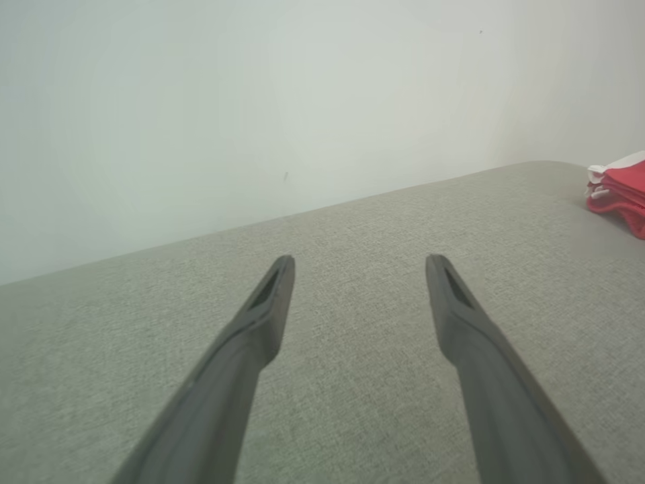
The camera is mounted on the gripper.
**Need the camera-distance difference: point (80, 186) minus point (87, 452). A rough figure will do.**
about 11 inches

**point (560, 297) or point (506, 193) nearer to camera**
point (560, 297)

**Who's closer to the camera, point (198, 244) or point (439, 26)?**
point (198, 244)

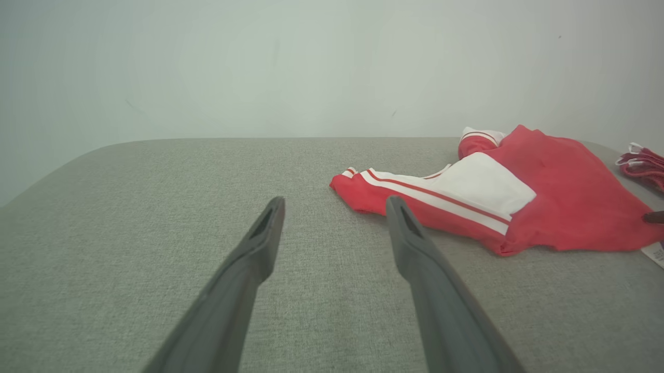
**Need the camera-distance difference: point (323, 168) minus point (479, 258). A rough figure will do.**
about 4 inches

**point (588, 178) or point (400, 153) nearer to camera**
point (588, 178)

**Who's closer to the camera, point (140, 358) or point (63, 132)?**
point (140, 358)

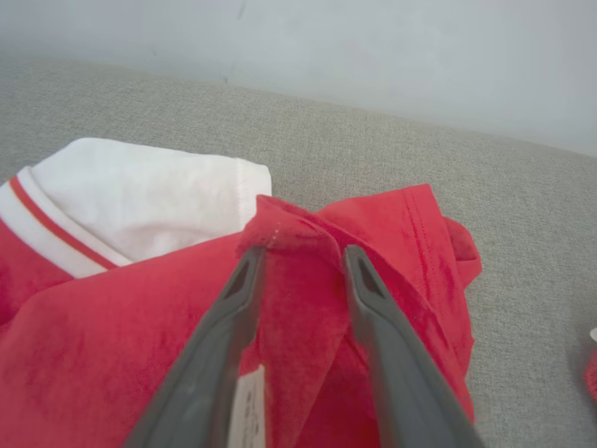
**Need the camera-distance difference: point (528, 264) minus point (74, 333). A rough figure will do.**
about 3 inches

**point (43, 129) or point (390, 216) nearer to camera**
point (390, 216)

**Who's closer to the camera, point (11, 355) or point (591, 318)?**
point (11, 355)

